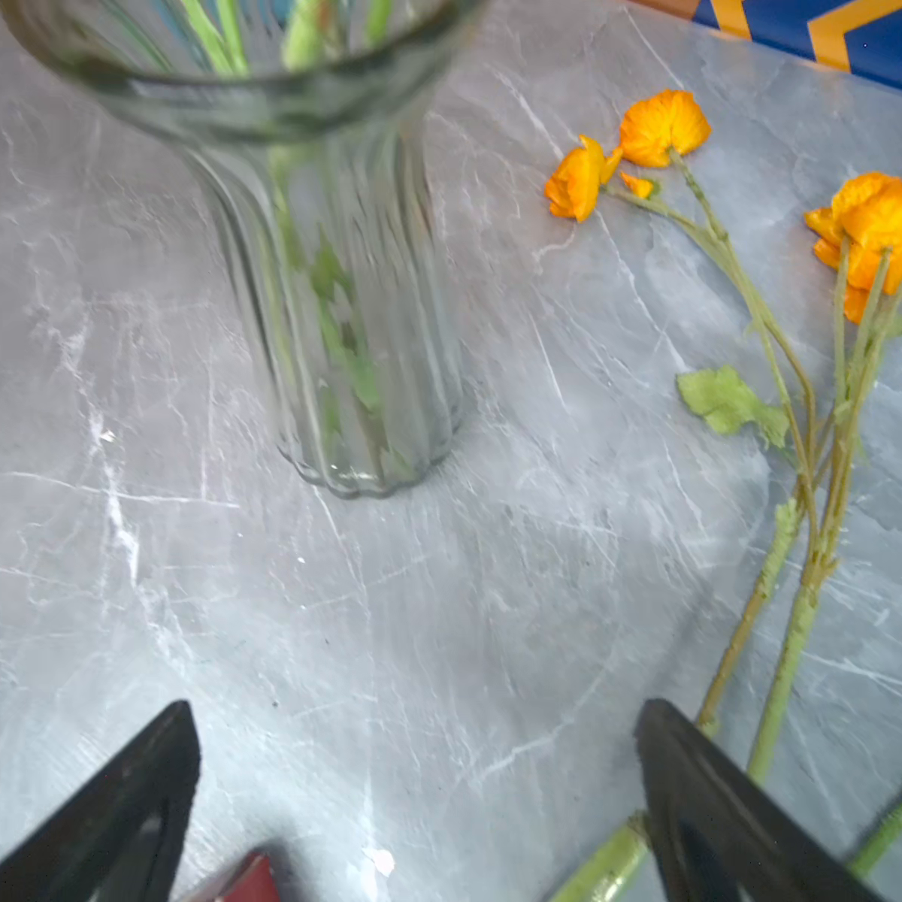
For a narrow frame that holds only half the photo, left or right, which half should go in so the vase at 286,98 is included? Left
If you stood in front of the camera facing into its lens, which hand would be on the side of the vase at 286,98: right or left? Right
